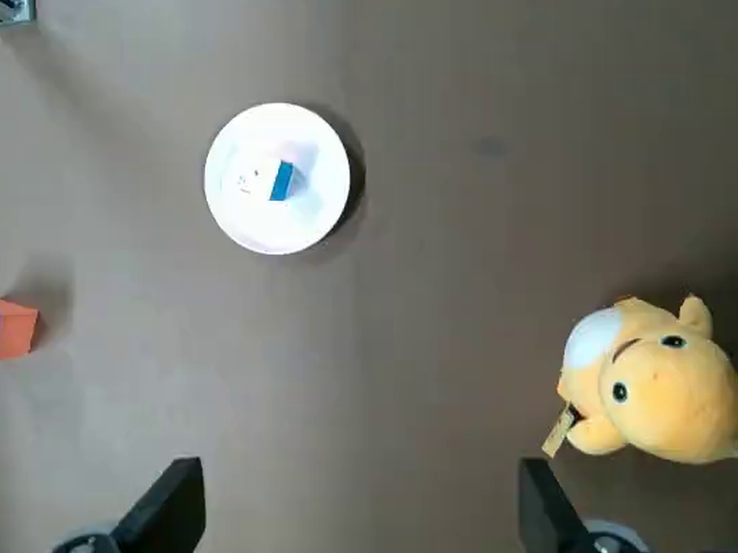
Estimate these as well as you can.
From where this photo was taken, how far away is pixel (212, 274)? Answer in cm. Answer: 69.5
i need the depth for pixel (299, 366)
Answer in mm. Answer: 682
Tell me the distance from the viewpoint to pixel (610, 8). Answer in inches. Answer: 23.7
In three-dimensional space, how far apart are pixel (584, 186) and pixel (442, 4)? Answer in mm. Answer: 277
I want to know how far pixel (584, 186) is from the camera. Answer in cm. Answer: 61.6
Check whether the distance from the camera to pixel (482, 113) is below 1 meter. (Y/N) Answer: Y
